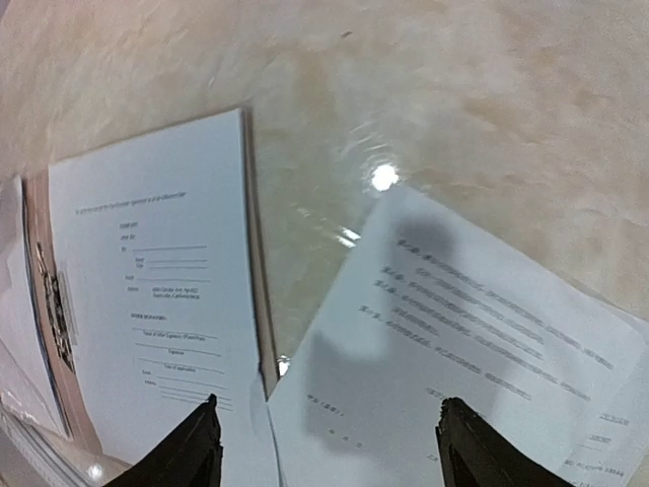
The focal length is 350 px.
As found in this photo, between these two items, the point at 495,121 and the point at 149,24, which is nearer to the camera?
the point at 495,121

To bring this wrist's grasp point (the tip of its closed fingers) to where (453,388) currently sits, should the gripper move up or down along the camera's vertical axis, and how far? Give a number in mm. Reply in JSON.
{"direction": "down", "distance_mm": 38}

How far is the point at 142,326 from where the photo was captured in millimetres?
238

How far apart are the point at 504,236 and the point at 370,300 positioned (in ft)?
0.288

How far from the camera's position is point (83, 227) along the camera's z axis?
247 mm

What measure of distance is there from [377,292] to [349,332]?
0.099 ft

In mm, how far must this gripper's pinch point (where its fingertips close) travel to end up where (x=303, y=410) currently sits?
137

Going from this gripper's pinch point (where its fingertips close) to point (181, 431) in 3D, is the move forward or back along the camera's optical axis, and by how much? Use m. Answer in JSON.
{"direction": "back", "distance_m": 0.020}

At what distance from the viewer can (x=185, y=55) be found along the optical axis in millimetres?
217

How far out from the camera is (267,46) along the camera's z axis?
0.669 feet

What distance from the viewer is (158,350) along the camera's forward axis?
236 millimetres

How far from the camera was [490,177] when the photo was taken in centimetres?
18.2

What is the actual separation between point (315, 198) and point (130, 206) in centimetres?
14.5

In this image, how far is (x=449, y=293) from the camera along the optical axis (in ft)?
0.627

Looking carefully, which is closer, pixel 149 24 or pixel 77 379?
pixel 149 24

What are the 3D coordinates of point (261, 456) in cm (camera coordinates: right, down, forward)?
(-4.9, 16.2, 22.5)

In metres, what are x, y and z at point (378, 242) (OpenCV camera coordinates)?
(0.030, 0.000, 0.198)

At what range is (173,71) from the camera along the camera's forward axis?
220mm

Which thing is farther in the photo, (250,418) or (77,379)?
(77,379)

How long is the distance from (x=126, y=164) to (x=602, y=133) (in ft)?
1.106

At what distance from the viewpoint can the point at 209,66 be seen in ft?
0.700

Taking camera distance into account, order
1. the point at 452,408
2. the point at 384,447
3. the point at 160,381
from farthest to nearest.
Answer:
the point at 160,381 → the point at 384,447 → the point at 452,408

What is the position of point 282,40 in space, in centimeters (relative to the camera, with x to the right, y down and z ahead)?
(-2.9, -13.4, 20.1)

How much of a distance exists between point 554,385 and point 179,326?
0.858 feet

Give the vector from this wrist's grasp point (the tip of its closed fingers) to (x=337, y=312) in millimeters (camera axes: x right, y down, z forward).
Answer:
(5, -10, 113)

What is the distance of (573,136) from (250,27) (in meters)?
0.224

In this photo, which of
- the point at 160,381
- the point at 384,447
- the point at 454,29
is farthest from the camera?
the point at 160,381
